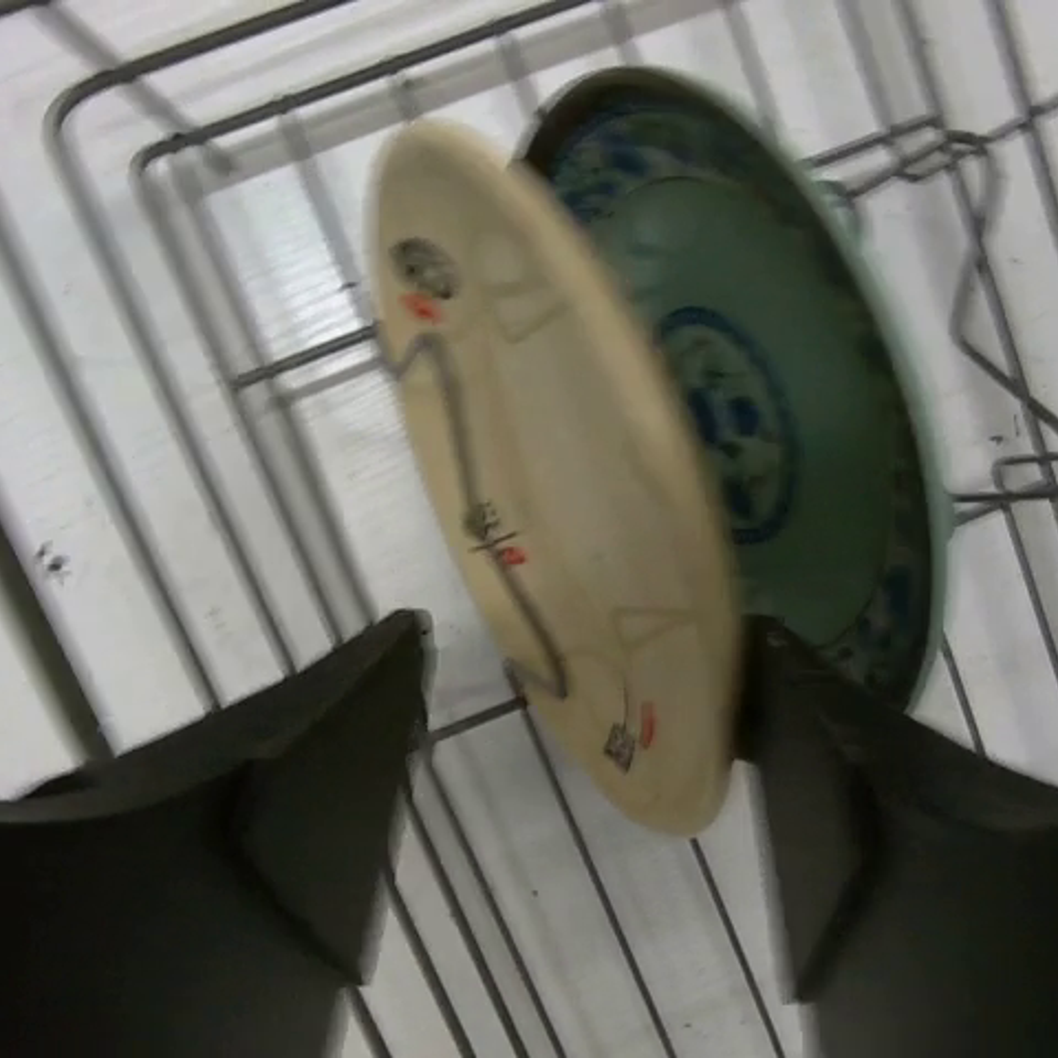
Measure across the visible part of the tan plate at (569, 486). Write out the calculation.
Physical size ≈ 13.3 cm
Edge pixels: (424, 122), (704, 822)
Apparent size = √((704 - 424)² + (822 - 122)²) = 754 px
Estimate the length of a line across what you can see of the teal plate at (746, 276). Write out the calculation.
Physical size ≈ 11.4 cm
Edge pixels: (624, 68), (926, 671)
Apparent size = √((926 - 624)² + (671 - 68)²) = 674 px
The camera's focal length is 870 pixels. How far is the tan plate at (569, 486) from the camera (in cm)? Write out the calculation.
Depth = focal length × physical size / apparent size = 870 × 13.3 / 754 = 15.3 cm
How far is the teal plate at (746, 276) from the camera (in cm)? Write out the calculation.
Depth = focal length × physical size / apparent size = 870 × 11.4 / 674 = 14.7 cm
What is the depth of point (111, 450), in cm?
24.9
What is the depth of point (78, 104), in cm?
23.5
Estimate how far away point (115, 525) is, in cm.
25.1
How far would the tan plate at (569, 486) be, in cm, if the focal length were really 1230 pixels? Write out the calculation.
Depth = focal length × physical size / apparent size = 1230 × 13.3 / 754 = 21.7 cm
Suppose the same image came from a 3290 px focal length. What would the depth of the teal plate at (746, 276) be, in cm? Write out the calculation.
Depth = focal length × physical size / apparent size = 3290 × 11.4 / 674 = 55.6 cm
